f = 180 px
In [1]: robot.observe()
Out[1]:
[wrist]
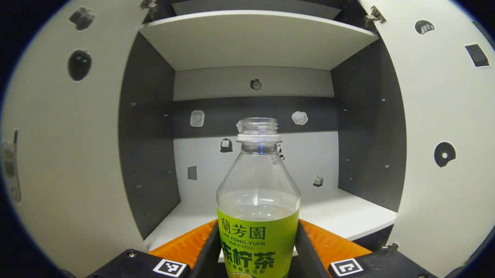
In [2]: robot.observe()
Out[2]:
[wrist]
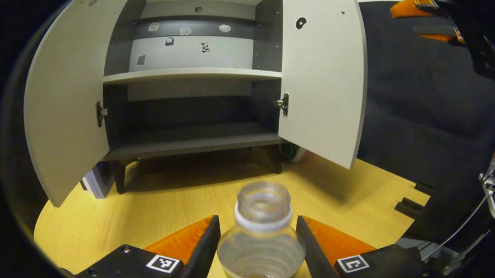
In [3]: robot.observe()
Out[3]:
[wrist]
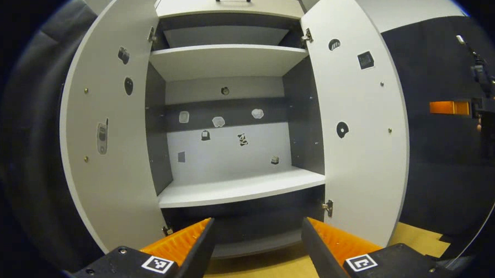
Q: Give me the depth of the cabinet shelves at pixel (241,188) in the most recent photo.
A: About 471 mm from the camera.
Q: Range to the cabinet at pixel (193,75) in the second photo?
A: Its depth is about 391 mm.
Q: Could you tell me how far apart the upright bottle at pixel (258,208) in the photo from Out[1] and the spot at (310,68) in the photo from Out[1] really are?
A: That's roughly 529 mm.
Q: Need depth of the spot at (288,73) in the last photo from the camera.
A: Its depth is about 654 mm.
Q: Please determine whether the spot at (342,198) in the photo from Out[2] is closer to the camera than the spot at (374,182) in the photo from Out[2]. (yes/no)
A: yes
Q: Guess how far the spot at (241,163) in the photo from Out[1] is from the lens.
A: 114 mm from the camera.
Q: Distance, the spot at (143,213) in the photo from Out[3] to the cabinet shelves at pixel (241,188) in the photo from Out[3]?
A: 274 mm or so.
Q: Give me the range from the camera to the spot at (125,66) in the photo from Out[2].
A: About 437 mm from the camera.
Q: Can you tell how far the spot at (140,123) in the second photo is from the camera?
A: It's 544 mm away.
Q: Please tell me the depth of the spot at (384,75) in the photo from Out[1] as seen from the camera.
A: Looks like 262 mm.
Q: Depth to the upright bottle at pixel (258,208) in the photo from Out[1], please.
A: It's about 97 mm away.
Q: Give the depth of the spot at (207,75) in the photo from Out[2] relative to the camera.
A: Maybe 399 mm.
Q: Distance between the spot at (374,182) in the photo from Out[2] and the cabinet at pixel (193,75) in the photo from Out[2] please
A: 639 mm or so.
